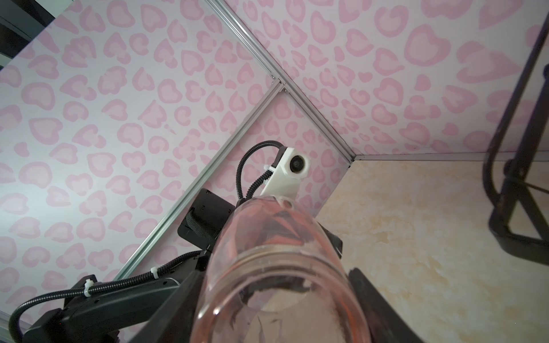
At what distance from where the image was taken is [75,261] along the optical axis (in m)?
0.566

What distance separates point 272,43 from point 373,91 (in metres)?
0.346

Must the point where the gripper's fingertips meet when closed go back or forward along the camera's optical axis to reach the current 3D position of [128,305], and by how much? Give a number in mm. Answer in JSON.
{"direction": "forward", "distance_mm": 169}

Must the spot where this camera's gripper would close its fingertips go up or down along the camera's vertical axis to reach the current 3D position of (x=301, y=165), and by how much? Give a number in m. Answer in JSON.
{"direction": "up", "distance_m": 0.059}

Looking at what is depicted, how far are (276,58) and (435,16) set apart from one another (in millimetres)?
446

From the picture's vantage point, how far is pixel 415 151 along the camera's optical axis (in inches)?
21.47

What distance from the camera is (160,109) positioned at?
604 mm

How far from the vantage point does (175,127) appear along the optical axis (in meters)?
0.619

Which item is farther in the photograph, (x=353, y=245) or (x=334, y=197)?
(x=334, y=197)

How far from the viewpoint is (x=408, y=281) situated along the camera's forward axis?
35.5 centimetres

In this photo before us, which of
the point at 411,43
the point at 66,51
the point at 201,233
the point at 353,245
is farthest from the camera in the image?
the point at 66,51

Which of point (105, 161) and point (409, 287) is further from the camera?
point (105, 161)

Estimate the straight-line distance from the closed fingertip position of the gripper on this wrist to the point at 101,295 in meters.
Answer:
0.324

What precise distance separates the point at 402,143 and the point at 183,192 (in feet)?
2.279

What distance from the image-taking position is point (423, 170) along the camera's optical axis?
1.572 feet

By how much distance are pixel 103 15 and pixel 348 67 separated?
2.293ft

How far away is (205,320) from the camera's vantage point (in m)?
0.067

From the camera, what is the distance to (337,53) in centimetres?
47.8

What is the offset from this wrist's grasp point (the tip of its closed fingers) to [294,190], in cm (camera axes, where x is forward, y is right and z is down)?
(15.7, 2.9, -2.8)

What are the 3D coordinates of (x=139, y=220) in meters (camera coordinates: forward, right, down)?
(0.607, -0.422, 0.141)

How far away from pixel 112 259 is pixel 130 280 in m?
0.428

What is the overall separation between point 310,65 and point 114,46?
0.575 m

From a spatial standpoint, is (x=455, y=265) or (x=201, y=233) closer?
(x=201, y=233)

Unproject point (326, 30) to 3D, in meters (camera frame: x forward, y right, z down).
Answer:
(0.451, 0.126, -0.314)

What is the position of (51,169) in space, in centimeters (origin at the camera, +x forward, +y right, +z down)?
(53.9, -62.4, -0.9)

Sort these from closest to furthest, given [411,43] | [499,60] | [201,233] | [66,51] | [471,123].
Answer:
[201,233] → [499,60] → [411,43] → [471,123] → [66,51]

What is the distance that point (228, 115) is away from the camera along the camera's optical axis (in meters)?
0.661
